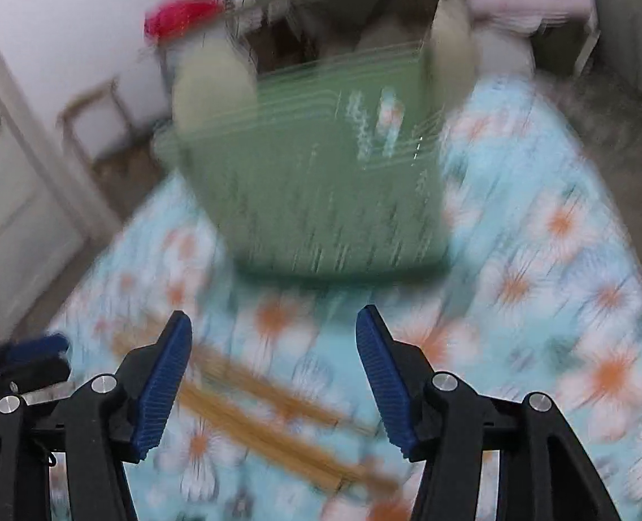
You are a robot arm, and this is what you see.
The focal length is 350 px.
### The chopsticks near <262, 436> closer than pixel <341, 219>? Return a boolean.
True

### Relative to the camera, is the holder near <321, 180> farther off than pixel <37, 303>? Return a boolean.
False

### What is the true 3D distance from the chopsticks near <262, 436> to the holder near <321, 180>, in inches? No need to be exact. Leave out the unit.
6

